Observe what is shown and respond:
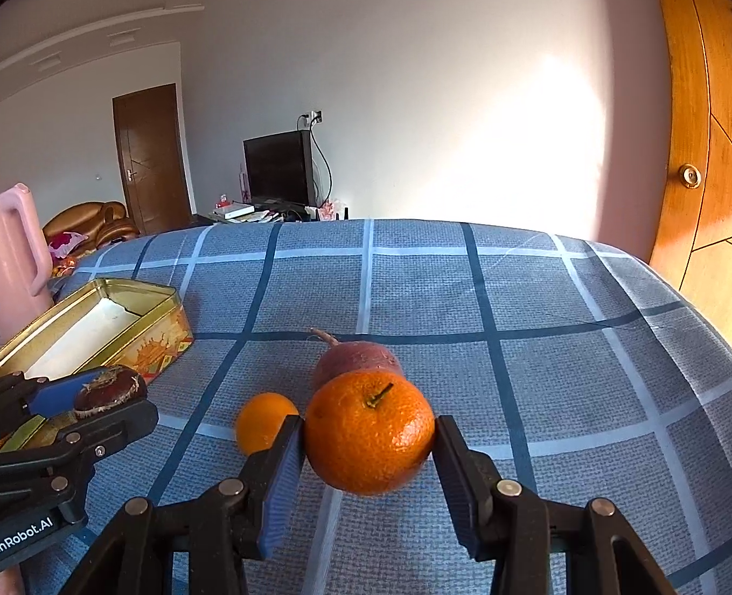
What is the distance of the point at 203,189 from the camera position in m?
3.522

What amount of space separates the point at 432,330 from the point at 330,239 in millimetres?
150

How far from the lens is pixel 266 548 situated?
58 millimetres

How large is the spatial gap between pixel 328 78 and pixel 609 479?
190.5 centimetres

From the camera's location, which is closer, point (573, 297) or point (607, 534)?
point (607, 534)

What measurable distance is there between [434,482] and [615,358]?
0.169m

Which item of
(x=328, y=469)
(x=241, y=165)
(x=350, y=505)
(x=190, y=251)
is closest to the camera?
(x=328, y=469)

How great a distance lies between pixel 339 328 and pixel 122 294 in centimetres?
27.0

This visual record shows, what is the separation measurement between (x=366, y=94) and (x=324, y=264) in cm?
141.1

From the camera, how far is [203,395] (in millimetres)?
212

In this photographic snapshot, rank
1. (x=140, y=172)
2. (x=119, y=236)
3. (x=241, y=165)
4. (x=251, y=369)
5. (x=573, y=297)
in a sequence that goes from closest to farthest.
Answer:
(x=251, y=369)
(x=573, y=297)
(x=241, y=165)
(x=119, y=236)
(x=140, y=172)

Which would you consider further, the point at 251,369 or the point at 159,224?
the point at 159,224

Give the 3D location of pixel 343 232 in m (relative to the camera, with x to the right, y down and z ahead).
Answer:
(-0.023, -0.070, 0.347)

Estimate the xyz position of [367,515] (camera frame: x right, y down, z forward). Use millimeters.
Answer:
(0, 104, 134)

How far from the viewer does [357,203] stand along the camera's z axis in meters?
1.687

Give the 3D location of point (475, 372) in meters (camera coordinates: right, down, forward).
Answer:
(0.078, 0.052, 0.220)

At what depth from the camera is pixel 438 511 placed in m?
0.134

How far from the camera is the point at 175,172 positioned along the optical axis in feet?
11.994

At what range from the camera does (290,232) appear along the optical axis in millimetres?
354

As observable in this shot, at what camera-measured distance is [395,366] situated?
0.178m

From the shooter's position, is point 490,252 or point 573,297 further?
point 490,252

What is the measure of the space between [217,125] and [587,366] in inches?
136.03

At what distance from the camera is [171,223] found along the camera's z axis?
3847 mm
